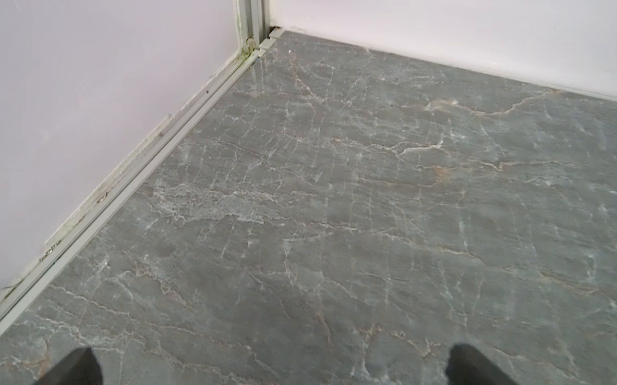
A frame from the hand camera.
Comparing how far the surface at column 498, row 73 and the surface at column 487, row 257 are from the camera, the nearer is the surface at column 487, row 257.
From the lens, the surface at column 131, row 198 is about 274 millimeters away.
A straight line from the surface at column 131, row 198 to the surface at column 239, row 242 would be 101 millimeters long.
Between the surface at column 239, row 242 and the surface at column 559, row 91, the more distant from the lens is the surface at column 559, row 91.
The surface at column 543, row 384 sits 213 millimeters from the camera.
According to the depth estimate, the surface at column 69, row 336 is 209 millimeters from the camera.
